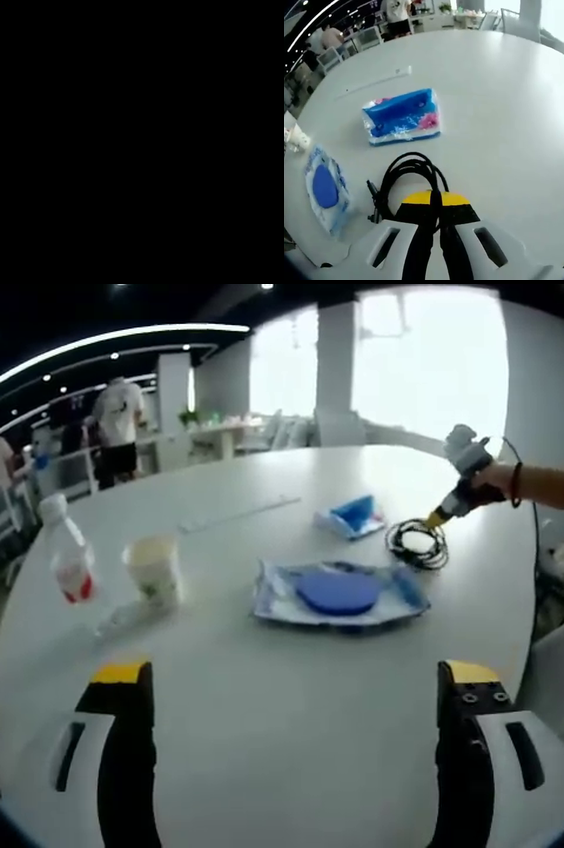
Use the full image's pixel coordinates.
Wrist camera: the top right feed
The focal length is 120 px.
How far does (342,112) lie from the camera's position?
0.945 ft

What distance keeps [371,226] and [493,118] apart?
0.869 ft

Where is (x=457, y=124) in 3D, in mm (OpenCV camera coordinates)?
(54, -24, 195)

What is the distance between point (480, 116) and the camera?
193mm

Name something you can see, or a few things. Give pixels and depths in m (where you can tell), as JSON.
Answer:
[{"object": "tissue pack", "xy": [401, 116], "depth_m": 0.213}, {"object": "black cable", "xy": [410, 169]}, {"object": "blue disc packet", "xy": [325, 186]}]

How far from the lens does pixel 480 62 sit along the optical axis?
0.936 feet

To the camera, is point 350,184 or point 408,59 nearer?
point 350,184

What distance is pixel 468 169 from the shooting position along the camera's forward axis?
0.515 feet

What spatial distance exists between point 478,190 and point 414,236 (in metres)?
0.118

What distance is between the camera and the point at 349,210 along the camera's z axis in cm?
15.7

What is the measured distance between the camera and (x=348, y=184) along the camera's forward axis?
181mm

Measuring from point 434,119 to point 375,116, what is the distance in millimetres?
104

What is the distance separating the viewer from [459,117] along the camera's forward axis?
0.659 ft

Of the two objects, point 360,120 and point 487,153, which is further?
point 360,120

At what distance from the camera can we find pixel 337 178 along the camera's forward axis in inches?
7.15

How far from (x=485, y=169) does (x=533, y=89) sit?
264mm

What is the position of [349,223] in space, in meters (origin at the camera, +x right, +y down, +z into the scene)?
(-0.130, 0.139, 0.145)

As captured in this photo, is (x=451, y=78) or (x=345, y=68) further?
(x=345, y=68)
